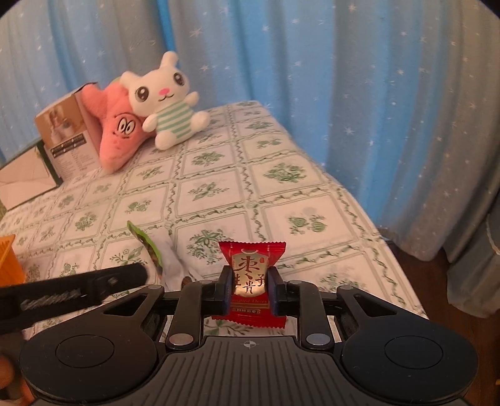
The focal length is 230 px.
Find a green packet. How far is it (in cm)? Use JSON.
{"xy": [137, 233], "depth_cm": 22.0}
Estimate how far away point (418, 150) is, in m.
0.670
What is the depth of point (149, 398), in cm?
3.4
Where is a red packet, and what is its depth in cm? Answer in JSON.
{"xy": [249, 259], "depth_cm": 14.7}
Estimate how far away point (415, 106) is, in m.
0.565
